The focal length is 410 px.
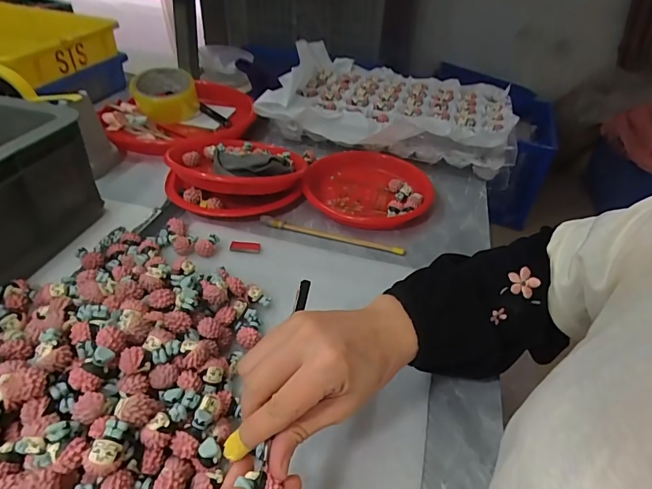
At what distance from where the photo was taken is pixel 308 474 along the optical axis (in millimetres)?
297

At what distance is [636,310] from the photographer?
0.216m

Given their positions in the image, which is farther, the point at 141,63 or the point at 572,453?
the point at 141,63

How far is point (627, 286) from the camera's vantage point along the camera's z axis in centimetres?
24.8

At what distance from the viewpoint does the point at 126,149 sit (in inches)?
25.23

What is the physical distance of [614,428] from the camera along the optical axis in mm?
176

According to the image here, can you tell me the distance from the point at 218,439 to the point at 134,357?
8.3 cm

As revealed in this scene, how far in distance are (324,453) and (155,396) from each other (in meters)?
0.129

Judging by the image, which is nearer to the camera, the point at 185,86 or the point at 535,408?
the point at 535,408

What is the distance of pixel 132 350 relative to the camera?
0.308m

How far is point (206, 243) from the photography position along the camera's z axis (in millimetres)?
469

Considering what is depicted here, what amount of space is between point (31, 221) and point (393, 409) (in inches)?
15.66

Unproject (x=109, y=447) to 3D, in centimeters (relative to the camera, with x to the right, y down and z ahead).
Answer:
(-12.6, 12.0, 25.8)

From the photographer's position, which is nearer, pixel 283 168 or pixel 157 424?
pixel 157 424

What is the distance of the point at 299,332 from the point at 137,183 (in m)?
0.448

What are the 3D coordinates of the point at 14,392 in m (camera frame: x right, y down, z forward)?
(-0.199, 0.095, 0.287)

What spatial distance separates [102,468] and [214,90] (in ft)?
2.210

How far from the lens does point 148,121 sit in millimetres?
680

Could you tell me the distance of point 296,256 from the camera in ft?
1.564

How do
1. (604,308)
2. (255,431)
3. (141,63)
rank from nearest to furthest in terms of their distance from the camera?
1. (255,431)
2. (604,308)
3. (141,63)

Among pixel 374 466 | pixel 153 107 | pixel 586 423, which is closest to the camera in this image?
pixel 586 423

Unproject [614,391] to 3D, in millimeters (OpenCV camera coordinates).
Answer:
(142, 72, 188)

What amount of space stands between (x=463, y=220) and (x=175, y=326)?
0.396 metres
